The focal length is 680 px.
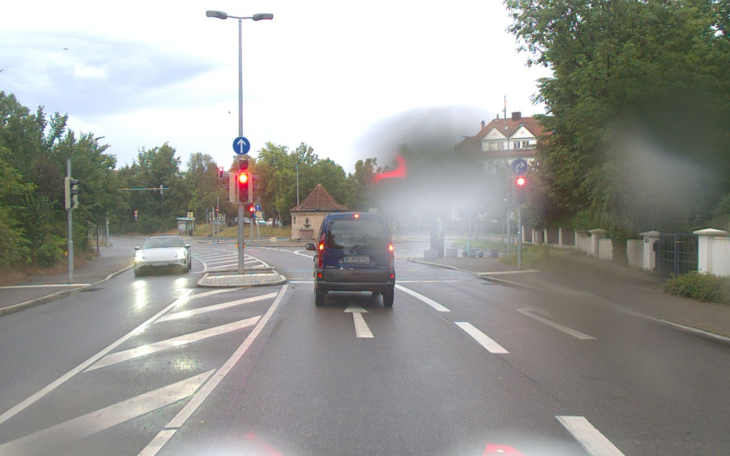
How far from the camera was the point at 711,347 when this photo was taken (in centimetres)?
936

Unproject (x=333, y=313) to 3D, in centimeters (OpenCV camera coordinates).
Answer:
(-60, 153, 1286)

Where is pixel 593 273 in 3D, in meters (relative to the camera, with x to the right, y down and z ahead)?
(6.60, 1.26, 19.74)

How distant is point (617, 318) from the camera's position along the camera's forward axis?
12401 mm

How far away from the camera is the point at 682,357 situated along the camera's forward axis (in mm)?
8353

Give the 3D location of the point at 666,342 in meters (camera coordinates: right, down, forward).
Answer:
(4.25, 1.54, 9.61)

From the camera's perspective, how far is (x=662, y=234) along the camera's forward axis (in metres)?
17.7

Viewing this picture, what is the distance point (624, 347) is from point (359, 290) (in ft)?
19.3

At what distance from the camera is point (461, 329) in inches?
429

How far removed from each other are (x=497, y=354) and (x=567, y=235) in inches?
1751

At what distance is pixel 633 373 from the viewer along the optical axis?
7526 millimetres

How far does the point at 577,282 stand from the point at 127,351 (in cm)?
1288

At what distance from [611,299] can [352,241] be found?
5.66 metres

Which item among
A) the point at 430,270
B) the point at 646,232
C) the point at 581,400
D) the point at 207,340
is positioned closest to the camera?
the point at 581,400

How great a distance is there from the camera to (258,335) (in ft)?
32.6

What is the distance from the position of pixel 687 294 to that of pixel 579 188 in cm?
1016

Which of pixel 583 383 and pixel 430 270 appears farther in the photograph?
pixel 430 270

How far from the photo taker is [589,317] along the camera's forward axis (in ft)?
40.8

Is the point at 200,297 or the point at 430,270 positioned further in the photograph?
the point at 430,270

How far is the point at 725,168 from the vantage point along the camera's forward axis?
921 inches

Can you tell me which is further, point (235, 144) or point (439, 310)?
point (235, 144)

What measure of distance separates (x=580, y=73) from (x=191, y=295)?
10.9 meters

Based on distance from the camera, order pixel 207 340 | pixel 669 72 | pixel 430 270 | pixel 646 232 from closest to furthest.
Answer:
pixel 207 340 < pixel 646 232 < pixel 669 72 < pixel 430 270
